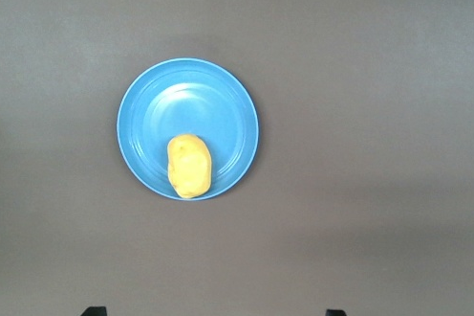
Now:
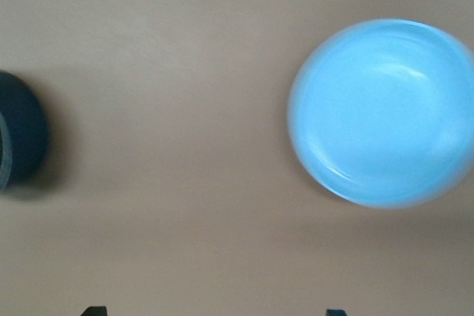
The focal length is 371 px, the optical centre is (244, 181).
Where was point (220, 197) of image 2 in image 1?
[67, 192]
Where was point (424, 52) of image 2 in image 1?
[220, 84]
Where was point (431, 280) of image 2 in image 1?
[237, 261]
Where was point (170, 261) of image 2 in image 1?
[24, 248]
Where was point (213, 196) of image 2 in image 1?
[61, 191]
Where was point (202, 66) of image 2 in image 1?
[51, 83]
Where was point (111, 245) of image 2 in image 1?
out of view
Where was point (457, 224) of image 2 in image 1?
[252, 216]
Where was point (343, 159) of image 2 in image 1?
[163, 163]
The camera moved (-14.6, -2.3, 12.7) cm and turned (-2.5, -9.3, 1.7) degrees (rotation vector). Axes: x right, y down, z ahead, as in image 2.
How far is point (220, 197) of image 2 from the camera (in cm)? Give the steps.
Same point in image 1: (67, 192)
Lens distortion: small
With the camera's turn undone = (67, 192) rotated by (2.5, 9.3, -1.7) degrees = (136, 180)
Shift in x = 136 - 220 = -84 px
Pixels from centre = 136 - 244 = -108 px
Depth = (focal length · move right - pixels from centre · move ahead) / shift = (371 · (-14.6) - (-108) · 12.7) / (-84) = (-5416.6 - (-1371.6)) / (-84) = -4045 / (-84) = 48.2 cm
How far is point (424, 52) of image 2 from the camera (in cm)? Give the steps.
Same point in image 1: (220, 84)
Lens distortion: small
With the camera's turn undone = (220, 84) rotated by (2.5, 9.3, -1.7) degrees = (277, 66)
Shift in x = 277 - 424 = -147 px
Pixels from centre = 277 - 244 = 33 px
Depth = (focal length · move right - pixels from centre · move ahead) / shift = (371 · (-14.6) - 33 · 12.7) / (-147) = (-5416.6 - 419.1) / (-147) = -5835.7 / (-147) = 39.7 cm
